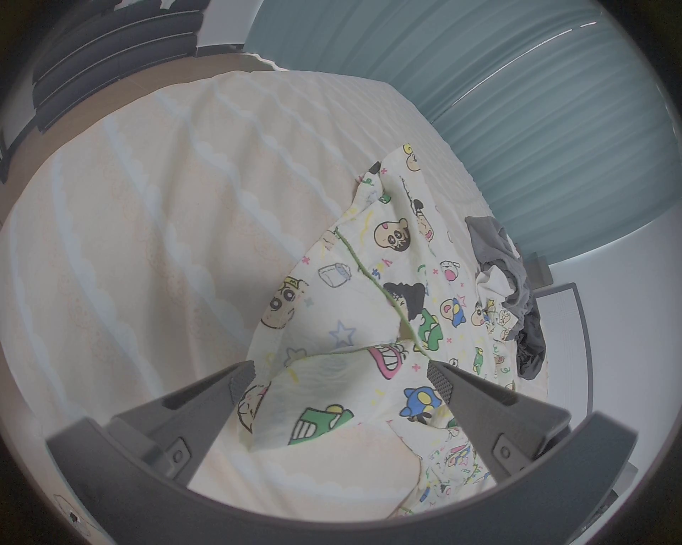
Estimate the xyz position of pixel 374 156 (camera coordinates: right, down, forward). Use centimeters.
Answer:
(6.0, -19.9, 28.4)

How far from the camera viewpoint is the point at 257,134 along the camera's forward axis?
16.9 cm

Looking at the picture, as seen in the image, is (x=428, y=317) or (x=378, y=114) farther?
(x=378, y=114)

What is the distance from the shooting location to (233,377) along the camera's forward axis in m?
0.073

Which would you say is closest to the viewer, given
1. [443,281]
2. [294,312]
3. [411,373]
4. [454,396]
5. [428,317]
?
[454,396]

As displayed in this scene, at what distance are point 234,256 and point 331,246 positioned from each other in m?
0.084

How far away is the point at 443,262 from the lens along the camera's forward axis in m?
0.257

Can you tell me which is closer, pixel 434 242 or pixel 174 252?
pixel 174 252

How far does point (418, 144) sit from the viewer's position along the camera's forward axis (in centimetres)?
46.7

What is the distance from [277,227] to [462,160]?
145.8 cm

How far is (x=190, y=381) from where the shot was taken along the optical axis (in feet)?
0.270

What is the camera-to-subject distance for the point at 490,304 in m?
0.332

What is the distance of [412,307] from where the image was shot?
0.179 metres

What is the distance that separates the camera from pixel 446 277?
10.05 inches

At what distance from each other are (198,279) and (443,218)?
430mm

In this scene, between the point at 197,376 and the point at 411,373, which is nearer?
the point at 197,376

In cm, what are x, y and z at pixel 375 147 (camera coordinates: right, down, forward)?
(6.6, -23.2, 30.0)

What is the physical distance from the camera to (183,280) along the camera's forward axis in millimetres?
99

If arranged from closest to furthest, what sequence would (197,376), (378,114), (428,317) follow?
1. (197,376)
2. (428,317)
3. (378,114)

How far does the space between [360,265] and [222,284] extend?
0.121 meters

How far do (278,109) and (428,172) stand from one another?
0.382 meters

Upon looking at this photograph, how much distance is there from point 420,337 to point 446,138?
4.540ft

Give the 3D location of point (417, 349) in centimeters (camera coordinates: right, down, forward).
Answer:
(7.8, 7.9, 17.1)
